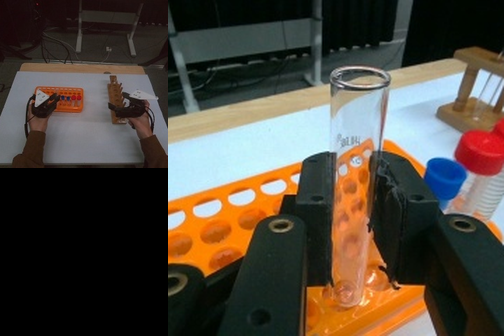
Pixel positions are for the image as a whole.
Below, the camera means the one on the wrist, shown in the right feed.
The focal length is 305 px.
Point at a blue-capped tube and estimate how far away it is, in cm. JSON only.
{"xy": [445, 178], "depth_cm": 12.1}
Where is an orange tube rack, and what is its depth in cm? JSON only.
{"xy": [168, 238], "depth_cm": 17.5}
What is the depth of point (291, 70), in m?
2.100
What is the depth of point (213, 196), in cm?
20.1
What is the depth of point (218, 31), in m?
1.504
